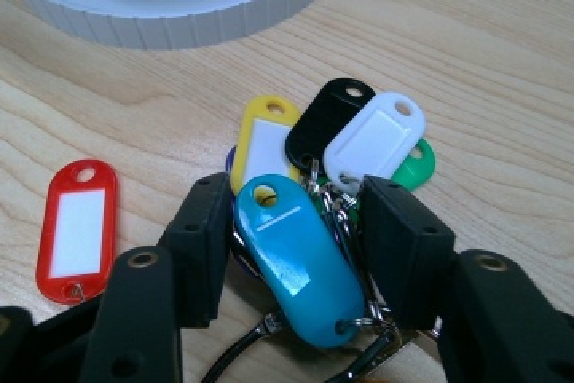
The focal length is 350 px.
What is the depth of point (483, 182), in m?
0.119
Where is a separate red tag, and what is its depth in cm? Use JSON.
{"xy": [78, 229], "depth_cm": 10.5}
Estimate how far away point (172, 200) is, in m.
0.115
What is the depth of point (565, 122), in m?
0.129
